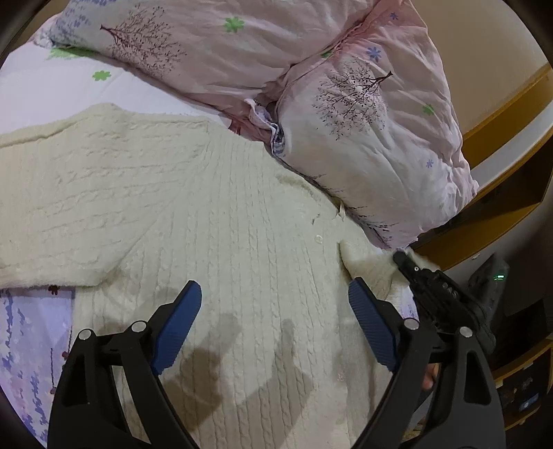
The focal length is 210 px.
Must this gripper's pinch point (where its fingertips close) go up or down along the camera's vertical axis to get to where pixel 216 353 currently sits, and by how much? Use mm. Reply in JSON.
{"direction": "down", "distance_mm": 49}

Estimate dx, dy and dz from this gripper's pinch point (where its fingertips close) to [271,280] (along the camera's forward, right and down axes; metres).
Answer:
(0.053, -0.003, 0.015)

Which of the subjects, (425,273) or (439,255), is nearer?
(425,273)

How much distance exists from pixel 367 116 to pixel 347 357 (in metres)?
0.32

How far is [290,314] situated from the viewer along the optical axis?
0.18 meters

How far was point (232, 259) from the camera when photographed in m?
0.17

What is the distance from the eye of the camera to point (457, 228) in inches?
50.69

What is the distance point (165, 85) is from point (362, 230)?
0.44 m

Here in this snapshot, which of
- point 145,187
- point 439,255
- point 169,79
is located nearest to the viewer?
point 145,187

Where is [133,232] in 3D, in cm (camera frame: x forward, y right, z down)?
(11.0, -8.8, 0.5)

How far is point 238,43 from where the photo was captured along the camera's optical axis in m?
0.18

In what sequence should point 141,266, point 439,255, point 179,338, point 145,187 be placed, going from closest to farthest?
point 179,338
point 141,266
point 145,187
point 439,255

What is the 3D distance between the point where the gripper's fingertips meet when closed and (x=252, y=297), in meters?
0.04

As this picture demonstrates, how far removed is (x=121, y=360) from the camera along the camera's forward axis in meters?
0.05

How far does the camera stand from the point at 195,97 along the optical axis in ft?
0.77

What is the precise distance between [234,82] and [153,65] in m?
0.11

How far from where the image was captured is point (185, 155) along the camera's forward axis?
18.1 cm

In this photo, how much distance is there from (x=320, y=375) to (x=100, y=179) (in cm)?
23.7

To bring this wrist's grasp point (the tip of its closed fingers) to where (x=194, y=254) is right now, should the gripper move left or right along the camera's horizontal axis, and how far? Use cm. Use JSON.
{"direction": "left", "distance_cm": 5.7}

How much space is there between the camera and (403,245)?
54.3cm

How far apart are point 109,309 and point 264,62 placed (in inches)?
11.83

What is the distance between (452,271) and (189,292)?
79.35 inches

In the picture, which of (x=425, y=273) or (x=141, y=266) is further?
(x=425, y=273)

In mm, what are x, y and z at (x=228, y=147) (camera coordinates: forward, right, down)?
(237, -55, -91)

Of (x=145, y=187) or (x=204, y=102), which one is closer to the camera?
(x=145, y=187)

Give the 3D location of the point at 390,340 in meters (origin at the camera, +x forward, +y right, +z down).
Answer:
(0.064, 0.043, 0.044)

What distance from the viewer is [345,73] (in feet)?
0.76
